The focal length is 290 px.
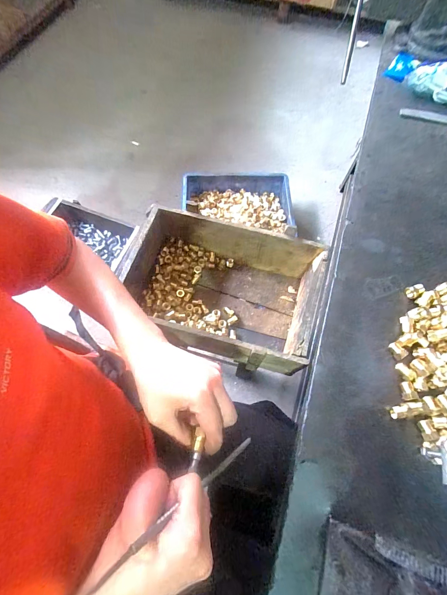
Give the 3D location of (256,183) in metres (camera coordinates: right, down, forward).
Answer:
(0.130, -0.460, 1.136)

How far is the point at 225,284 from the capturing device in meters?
0.664

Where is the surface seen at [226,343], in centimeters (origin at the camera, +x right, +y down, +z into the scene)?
(0.4, 7.5, 48.1)

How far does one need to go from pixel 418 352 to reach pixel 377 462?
0.153m

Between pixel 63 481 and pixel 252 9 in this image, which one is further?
pixel 252 9

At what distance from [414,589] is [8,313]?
37.6cm

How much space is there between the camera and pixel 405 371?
1.254 feet

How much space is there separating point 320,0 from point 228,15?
0.676 m

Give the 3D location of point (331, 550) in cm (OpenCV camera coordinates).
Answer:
(11.6, 27.3, 31.9)

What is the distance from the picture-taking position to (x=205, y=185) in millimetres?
1160

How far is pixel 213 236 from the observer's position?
60.2cm

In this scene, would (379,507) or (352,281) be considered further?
(352,281)

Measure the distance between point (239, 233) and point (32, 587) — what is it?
1.681ft

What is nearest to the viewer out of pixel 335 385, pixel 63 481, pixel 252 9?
pixel 63 481

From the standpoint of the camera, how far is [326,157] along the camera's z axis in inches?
53.84

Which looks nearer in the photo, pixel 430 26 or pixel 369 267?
pixel 369 267

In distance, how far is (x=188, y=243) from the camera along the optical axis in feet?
2.125

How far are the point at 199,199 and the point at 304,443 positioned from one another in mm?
990

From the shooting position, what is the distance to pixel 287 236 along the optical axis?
1.791 feet

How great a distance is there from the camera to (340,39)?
166.9cm

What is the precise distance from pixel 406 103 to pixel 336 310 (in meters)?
0.502

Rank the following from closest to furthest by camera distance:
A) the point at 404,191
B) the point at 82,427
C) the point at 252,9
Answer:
the point at 82,427 < the point at 404,191 < the point at 252,9

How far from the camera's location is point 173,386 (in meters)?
0.265
